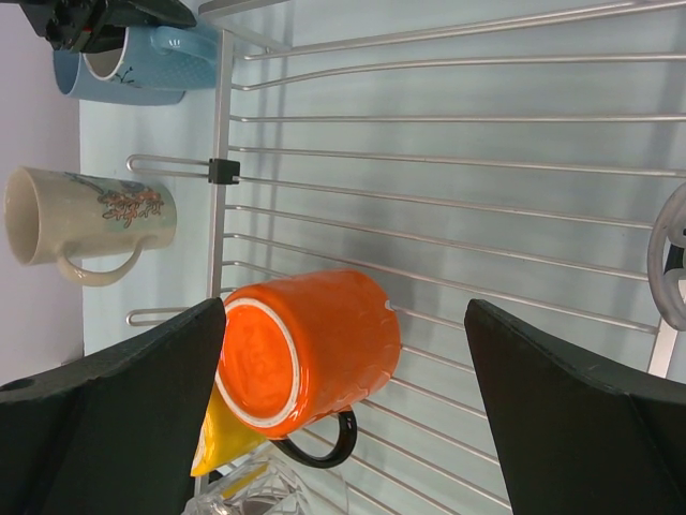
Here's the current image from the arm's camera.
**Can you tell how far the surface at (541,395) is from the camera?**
I'd say 3.6 in.

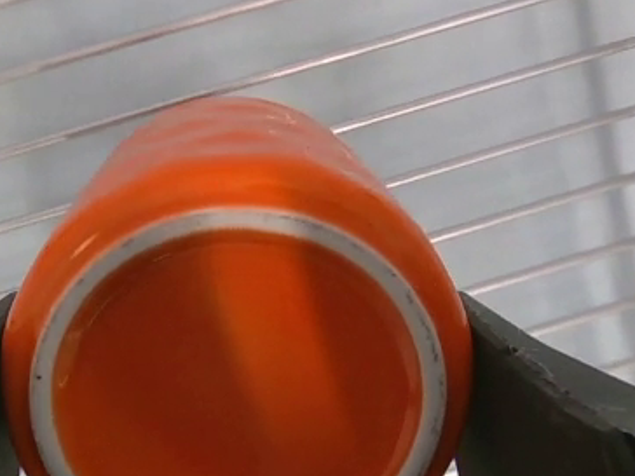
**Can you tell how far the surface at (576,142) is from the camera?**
I'd say 11.8 in.

